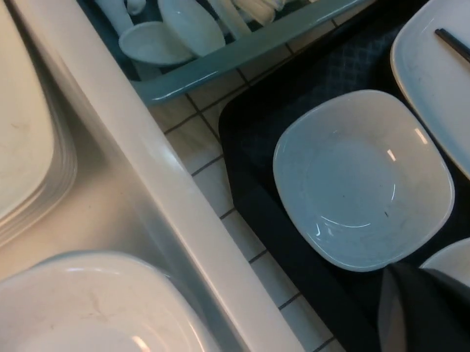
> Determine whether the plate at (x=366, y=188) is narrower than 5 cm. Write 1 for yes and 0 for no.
0
